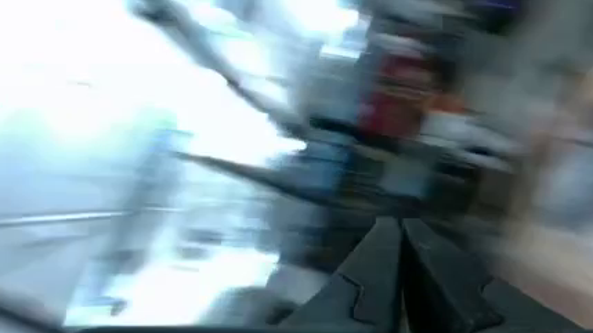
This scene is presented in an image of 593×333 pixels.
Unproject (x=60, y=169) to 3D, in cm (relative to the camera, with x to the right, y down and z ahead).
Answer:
(-124.1, 1.4, 258.8)

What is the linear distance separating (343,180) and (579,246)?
9.598ft

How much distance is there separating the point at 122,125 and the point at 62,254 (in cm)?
81.5

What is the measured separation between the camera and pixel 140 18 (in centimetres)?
261.1

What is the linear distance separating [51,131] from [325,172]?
5.882 ft

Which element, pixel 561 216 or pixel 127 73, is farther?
pixel 127 73

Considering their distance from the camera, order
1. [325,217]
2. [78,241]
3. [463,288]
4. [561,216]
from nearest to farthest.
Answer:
[463,288]
[561,216]
[78,241]
[325,217]

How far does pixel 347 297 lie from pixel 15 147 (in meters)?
2.659

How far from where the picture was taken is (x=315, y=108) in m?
3.517

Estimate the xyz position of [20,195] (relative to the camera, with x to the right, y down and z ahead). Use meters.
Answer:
(-1.369, 0.144, 2.466)

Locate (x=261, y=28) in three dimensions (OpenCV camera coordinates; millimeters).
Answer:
(-228, -964, 3183)

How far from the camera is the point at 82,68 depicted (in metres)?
2.473

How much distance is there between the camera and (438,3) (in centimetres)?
314.7

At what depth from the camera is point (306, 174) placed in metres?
3.529

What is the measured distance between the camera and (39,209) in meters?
2.571

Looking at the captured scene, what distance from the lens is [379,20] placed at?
329.2 cm

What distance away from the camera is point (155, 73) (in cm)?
281.1

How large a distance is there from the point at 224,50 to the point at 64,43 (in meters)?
1.003

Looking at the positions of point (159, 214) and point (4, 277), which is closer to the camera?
point (4, 277)

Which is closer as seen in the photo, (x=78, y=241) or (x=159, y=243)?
(x=78, y=241)

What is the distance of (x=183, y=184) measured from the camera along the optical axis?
3.262 meters

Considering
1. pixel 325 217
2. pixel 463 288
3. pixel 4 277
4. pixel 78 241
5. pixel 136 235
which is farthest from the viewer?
pixel 325 217

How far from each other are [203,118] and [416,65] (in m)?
1.585
